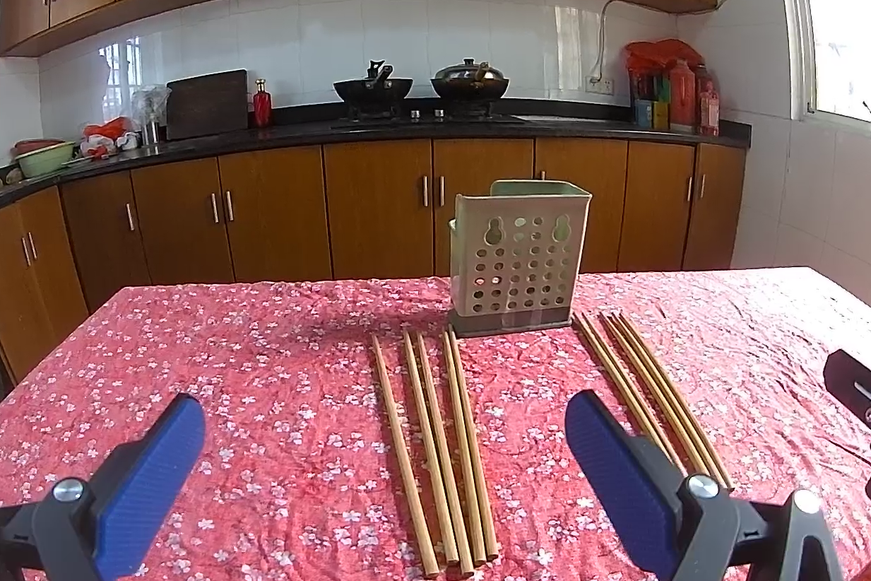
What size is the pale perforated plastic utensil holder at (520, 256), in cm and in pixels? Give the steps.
Real size: about 15.7 cm
Edges: (519, 331), (521, 180)
Size in the image = sqrt((521 - 519)^2 + (331 - 180)^2) = 151 px
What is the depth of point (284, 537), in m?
0.22
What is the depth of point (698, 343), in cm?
38.1
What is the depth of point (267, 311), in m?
0.50
